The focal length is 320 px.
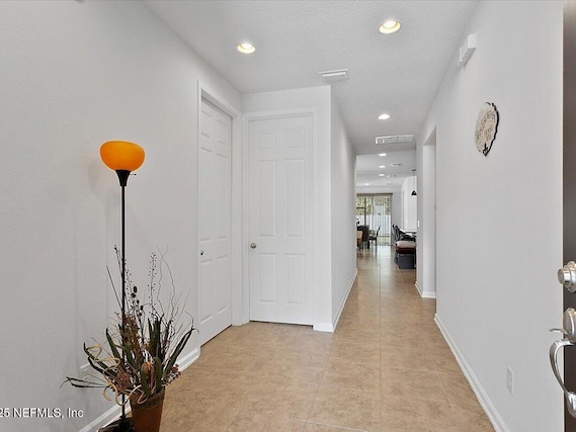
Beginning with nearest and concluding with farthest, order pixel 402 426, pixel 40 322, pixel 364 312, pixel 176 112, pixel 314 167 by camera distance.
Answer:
1. pixel 40 322
2. pixel 402 426
3. pixel 176 112
4. pixel 314 167
5. pixel 364 312

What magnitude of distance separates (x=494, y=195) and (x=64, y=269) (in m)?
2.37

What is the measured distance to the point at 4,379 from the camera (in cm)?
136

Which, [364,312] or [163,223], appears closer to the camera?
[163,223]

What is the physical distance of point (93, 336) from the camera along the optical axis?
71.4 inches

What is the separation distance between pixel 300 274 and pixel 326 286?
1.09ft

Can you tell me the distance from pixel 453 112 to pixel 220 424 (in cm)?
297

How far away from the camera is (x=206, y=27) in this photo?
2431 mm

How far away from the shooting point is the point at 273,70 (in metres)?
3.09

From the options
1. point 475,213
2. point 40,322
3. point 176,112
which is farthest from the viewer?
point 176,112

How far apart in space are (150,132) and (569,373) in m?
2.46

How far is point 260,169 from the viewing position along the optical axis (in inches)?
144

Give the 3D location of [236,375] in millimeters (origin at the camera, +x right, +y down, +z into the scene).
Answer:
(-396, 1234, 2440)

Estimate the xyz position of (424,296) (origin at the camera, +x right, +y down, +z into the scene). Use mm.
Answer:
(2067, 1224, 4708)

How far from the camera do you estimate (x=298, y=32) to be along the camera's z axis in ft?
8.09

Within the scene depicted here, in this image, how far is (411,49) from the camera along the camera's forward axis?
2674 millimetres

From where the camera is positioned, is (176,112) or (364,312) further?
(364,312)

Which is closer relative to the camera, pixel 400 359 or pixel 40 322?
pixel 40 322

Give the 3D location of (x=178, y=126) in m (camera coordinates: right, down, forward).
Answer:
(-0.88, -0.72, 2.58)

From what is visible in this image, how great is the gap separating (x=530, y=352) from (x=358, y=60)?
258 centimetres

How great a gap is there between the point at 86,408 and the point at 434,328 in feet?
10.5

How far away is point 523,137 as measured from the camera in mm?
1425

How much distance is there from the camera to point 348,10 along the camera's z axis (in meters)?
2.20
